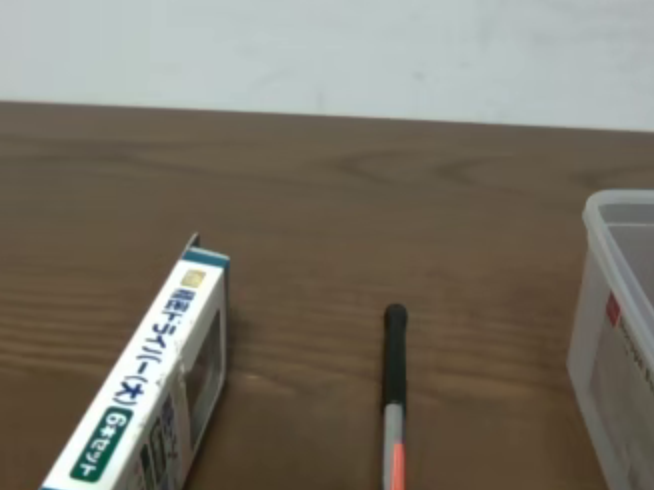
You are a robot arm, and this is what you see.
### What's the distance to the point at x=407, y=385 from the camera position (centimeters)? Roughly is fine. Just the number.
31

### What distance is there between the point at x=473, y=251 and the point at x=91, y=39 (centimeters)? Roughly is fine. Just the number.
40

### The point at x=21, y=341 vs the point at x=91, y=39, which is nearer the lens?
point at x=21, y=341

